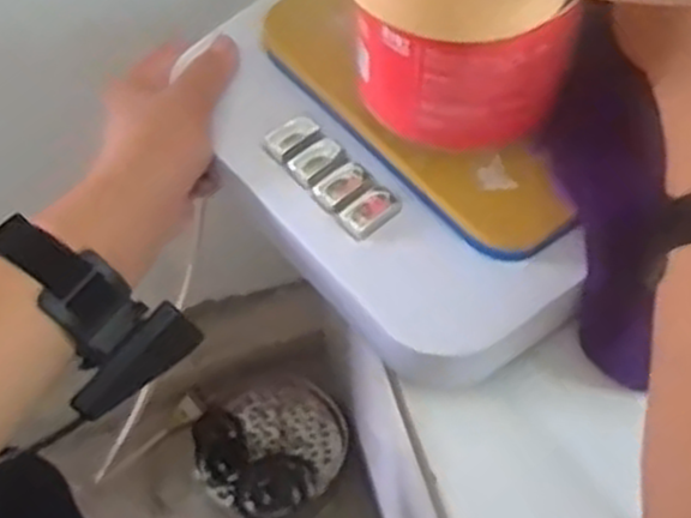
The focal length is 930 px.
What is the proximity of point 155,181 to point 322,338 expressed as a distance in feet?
1.73

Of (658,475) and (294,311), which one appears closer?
(658,475)

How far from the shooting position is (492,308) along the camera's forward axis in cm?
44.0

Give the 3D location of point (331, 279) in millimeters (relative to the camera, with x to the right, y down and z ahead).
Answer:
(-6, 10, 457)

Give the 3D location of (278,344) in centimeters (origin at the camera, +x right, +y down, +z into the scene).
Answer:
(-6.7, 8.8, 97.8)

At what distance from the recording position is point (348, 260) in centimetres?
45.7

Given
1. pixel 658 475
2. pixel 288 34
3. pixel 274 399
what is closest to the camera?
pixel 658 475

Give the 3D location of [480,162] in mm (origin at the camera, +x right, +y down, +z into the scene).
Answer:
(68, -48, 459)

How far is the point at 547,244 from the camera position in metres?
0.45

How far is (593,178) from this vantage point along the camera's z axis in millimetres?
448

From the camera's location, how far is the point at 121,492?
0.91m

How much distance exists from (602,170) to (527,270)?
6.3 cm

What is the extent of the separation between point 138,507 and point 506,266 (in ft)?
1.90

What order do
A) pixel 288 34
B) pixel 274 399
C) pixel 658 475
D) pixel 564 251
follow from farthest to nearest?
pixel 274 399 > pixel 288 34 > pixel 564 251 > pixel 658 475

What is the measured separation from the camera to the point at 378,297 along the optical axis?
451 millimetres

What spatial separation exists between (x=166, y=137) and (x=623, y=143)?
0.23 meters

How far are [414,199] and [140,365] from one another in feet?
0.53

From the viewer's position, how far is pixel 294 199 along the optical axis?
0.47 meters

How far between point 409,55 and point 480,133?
57 millimetres

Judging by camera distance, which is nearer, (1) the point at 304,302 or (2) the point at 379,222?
(2) the point at 379,222

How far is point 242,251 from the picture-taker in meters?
0.95

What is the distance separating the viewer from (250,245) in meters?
0.94
